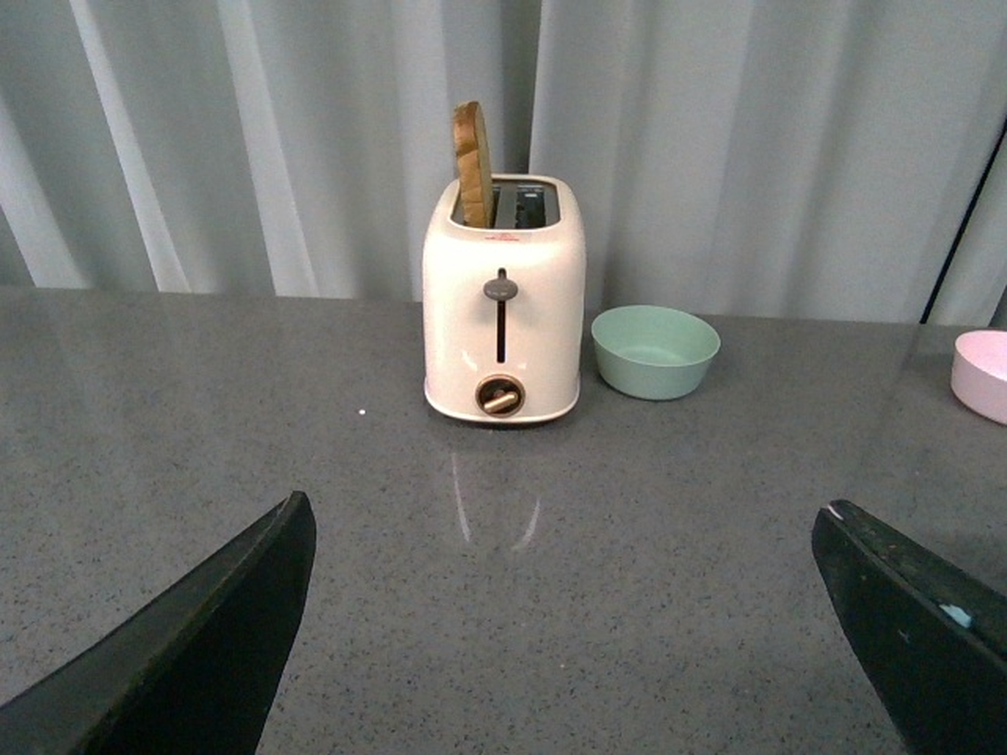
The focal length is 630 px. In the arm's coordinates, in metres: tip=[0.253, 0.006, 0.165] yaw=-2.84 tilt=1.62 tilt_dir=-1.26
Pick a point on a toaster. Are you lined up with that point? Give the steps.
Toaster: pixel (501, 283)
Where the gripper would land if it went straight down: below the picture
Offset right in the picture ≈ -0.009 m
Offset up in the picture ≈ 0.345 m
Picture right, in the arm's axes = (cos(yaw), sin(yaw)) = (cos(-2.84), sin(-2.84)) = (-0.955, -0.297)
Picture up, in the arm's axes = (-sin(yaw), cos(yaw)) = (0.297, -0.955)
Move = offset right · picture right + offset up · picture up = -0.009 · (-0.955, -0.297) + 0.345 · (0.297, -0.955) = (0.111, -0.327) m
Target = tip + move = (0.253, 0.006) + (0.111, -0.327) = (0.364, -0.321) m
Distance to move = √(0.111² + (-0.327)²) = 0.345 m
Lined up (within 0.02 m)? 0.345 ≥ 0.02, so no
